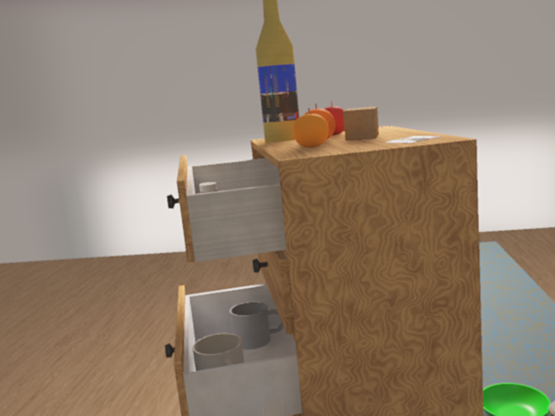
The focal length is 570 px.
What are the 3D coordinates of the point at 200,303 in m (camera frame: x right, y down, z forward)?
(-0.170, 0.210, 1.275)

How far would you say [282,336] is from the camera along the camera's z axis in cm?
125.0

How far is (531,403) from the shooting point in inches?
45.28

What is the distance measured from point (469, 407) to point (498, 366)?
402 mm

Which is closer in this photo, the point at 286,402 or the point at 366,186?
the point at 366,186

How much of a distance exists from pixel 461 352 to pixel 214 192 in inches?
19.40

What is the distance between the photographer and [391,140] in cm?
98.3

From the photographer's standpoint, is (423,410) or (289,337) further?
(289,337)

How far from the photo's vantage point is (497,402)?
3.847 ft

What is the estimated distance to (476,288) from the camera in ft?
3.064

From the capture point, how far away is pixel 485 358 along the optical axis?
54.05 inches

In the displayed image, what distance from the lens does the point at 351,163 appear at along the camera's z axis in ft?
2.829

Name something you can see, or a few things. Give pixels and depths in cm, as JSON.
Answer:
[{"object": "box", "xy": [361, 123], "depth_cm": 104.0}, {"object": "mug", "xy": [253, 324], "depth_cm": 119.3}, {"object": "card", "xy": [413, 139], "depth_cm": 95.6}]

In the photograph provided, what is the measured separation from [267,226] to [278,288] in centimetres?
12.9

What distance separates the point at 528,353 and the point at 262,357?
68.1cm

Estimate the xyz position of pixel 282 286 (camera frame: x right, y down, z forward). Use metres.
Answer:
(0.009, 0.123, 0.904)

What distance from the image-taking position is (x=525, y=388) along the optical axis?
1172 mm

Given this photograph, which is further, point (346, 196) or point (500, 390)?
point (500, 390)
